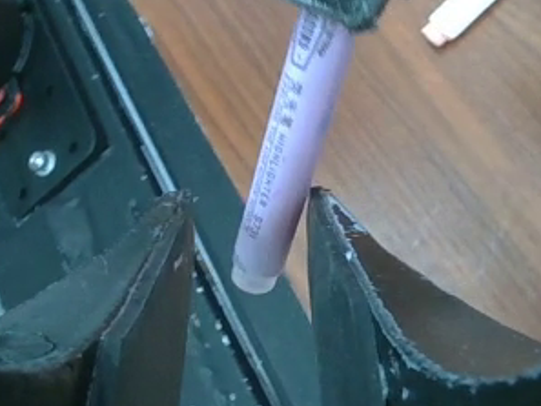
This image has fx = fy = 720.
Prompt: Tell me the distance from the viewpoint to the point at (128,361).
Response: 8.4 cm

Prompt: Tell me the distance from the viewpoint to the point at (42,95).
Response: 38.4 cm

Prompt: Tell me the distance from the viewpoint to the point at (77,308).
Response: 8.7 cm

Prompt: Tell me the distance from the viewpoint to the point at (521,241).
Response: 26.4 cm

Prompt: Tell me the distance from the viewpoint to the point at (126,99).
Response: 37.0 cm

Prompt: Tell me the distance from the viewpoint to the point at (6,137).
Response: 39.4 cm

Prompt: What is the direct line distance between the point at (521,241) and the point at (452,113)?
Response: 5.6 cm

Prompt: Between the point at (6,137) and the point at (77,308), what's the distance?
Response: 33.5 cm

